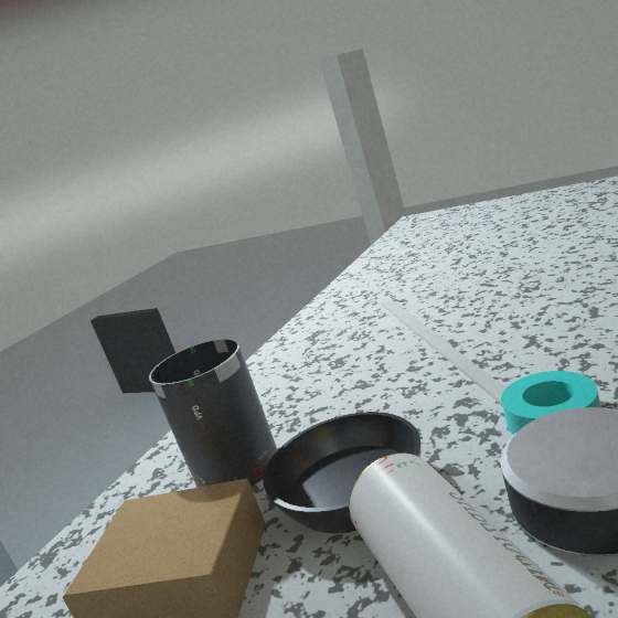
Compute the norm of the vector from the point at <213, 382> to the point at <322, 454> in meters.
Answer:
0.093m
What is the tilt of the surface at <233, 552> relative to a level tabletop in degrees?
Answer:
90 degrees
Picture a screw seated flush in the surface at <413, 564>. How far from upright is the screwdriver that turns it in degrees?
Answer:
48 degrees
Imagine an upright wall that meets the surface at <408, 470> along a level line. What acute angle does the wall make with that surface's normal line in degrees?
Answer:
15 degrees
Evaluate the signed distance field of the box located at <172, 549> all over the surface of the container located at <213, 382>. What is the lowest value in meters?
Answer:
0.040m
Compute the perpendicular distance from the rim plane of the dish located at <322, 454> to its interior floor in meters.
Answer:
0.020m
